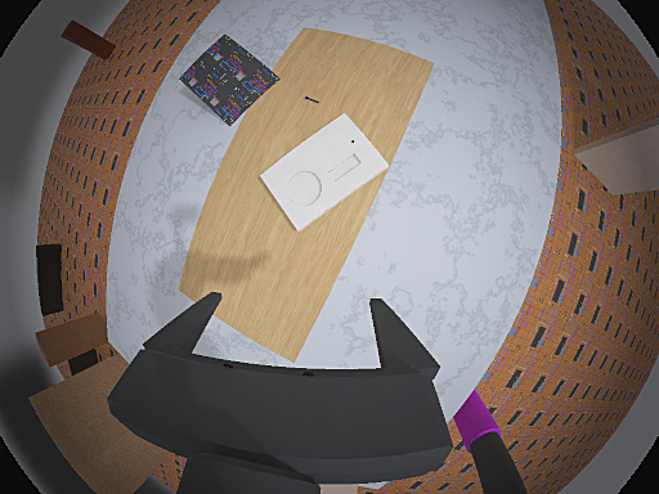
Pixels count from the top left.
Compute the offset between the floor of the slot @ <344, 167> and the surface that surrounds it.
Approximately 0.006 meters.
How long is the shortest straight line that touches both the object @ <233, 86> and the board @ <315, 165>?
Approximately 0.132 meters.
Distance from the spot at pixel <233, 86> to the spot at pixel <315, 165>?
Approximately 0.238 meters.
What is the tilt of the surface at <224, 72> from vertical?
Approximately 70°.
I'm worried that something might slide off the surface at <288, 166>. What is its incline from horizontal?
Approximately 1°.
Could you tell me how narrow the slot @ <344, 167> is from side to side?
Approximately 0.018 meters.
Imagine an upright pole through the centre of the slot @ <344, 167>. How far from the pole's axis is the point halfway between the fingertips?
Approximately 0.140 meters.
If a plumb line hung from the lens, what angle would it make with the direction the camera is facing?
Approximately 9°.
